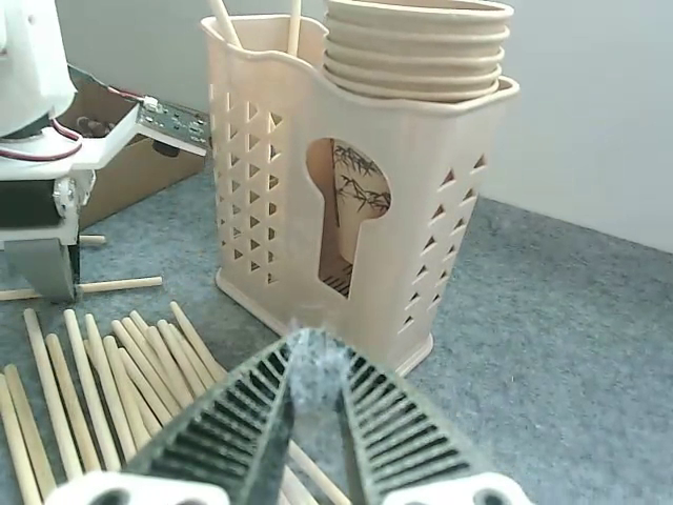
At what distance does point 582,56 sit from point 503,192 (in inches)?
5.14

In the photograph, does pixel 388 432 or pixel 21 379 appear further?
pixel 21 379

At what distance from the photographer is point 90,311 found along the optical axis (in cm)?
28.1

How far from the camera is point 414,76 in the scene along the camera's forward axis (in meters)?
0.164

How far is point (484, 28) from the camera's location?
16.0 cm

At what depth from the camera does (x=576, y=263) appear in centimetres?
38.5

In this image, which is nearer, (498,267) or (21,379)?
(21,379)

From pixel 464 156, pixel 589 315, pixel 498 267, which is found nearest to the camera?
pixel 464 156

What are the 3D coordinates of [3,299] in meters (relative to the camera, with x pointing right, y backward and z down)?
(-0.205, -0.281, 0.027)

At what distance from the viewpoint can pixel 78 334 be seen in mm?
260

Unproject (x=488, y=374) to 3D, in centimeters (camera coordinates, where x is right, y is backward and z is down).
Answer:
(8.2, -27.8, 7.1)

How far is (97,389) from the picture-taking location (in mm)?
237

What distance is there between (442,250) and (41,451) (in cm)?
20.1

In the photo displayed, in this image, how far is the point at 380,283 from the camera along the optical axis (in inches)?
8.39

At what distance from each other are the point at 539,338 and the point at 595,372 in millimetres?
37

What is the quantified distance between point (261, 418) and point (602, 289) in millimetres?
336

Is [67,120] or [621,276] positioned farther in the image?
[67,120]

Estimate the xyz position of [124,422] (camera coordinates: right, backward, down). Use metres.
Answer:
(-0.104, -0.220, 0.078)

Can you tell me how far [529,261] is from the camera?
381 mm

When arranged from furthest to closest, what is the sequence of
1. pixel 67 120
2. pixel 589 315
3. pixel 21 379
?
1. pixel 67 120
2. pixel 589 315
3. pixel 21 379

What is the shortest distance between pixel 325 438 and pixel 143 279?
0.158m

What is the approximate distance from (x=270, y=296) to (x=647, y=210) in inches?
13.21

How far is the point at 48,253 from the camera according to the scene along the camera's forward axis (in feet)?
0.816
